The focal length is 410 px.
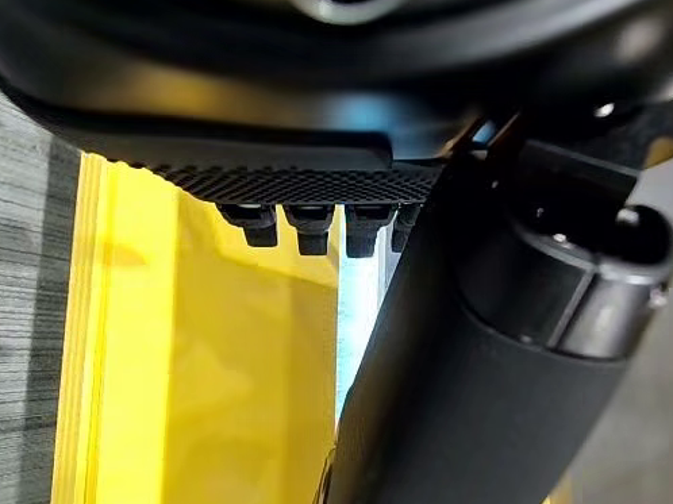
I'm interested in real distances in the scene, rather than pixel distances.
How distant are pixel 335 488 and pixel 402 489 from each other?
0.021 m

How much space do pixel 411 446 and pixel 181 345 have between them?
0.434m

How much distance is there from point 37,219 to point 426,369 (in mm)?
585

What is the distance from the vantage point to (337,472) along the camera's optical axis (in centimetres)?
8.8

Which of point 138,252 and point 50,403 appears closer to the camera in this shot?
point 138,252

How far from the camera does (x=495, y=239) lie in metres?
0.058

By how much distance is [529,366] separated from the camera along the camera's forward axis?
59 millimetres

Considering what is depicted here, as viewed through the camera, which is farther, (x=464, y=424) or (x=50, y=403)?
(x=50, y=403)

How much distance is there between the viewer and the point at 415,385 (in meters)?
0.068

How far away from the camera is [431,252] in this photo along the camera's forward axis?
0.218 feet

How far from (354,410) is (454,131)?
5.6cm

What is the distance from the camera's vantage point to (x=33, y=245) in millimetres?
501

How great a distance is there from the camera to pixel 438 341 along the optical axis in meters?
0.064

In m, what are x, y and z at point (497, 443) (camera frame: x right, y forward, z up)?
(0.027, 0.065, -0.032)

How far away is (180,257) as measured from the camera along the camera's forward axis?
0.463 m

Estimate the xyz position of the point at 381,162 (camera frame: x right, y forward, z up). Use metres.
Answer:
(0.008, 0.073, 0.015)

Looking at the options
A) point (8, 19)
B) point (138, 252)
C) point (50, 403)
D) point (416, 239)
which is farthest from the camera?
point (50, 403)

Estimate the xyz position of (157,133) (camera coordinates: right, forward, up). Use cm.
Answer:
(-2.6, 6.2, 1.7)

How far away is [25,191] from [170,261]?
21.4cm

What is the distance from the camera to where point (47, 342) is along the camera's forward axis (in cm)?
49.6

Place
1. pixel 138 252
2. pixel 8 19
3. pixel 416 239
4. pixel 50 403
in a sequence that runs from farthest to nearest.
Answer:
pixel 50 403
pixel 138 252
pixel 416 239
pixel 8 19

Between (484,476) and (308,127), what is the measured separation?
65mm

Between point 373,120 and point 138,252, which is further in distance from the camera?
point 138,252
